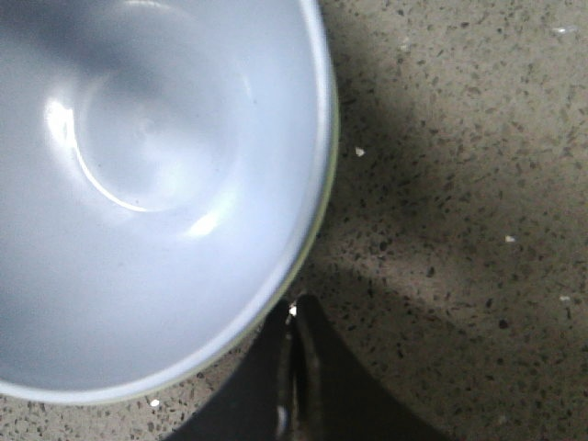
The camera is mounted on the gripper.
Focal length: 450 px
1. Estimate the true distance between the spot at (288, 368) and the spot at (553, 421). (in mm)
Around 107 millimetres
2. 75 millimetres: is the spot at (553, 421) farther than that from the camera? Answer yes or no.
Yes
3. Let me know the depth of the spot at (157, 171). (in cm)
Around 16 centimetres
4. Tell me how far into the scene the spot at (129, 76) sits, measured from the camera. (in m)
Around 0.16 metres
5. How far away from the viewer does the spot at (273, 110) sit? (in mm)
Around 143 millimetres
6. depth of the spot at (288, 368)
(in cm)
Around 8 centimetres
